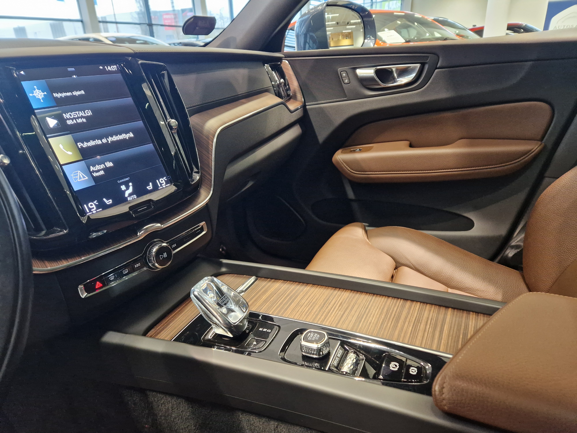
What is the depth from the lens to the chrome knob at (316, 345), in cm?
42.4
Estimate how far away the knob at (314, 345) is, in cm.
42.4
